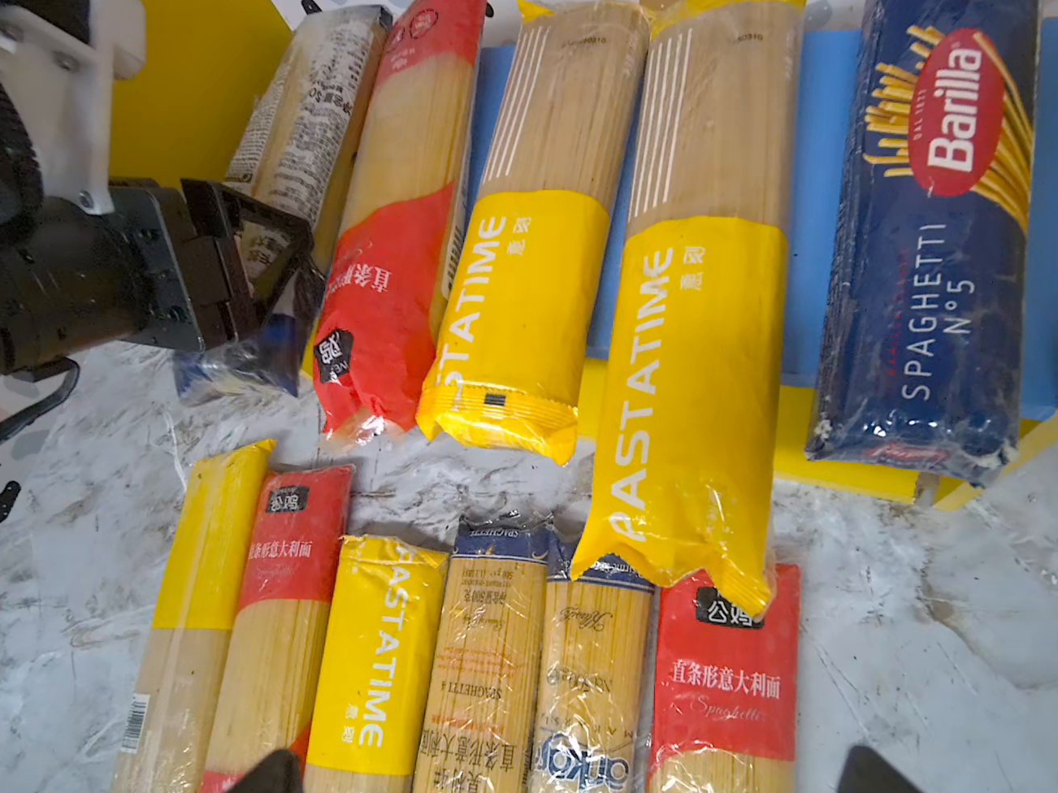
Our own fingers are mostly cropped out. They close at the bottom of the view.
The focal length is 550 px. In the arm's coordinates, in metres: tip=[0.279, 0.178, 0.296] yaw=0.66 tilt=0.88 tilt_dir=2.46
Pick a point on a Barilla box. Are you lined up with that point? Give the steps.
Barilla box: pixel (935, 235)
Where the gripper would land if it went straight down: (682, 721)
Error right in the image ~ 0.121 m
Error up in the image ~ 0.162 m
Image right, in the arm's axes = (cos(yaw), sin(yaw)) = (cos(0.66), sin(0.66)) = (0.790, 0.613)
Image up, in the arm's axes = (-sin(yaw), cos(yaw)) = (-0.613, 0.790)
Move = error right * image right + error up * image up = 0.121 * (0.790, 0.613) + 0.162 * (-0.613, 0.790) = (-0.004, 0.202) m
Goal = tip + move = (0.279, 0.178) + (-0.004, 0.202) = (0.275, 0.380) m
Distance to move = sqrt((-0.004)**2 + 0.202**2) = 0.202 m
Lined up (within 0.02 m)? 0.202 >= 0.02, so no
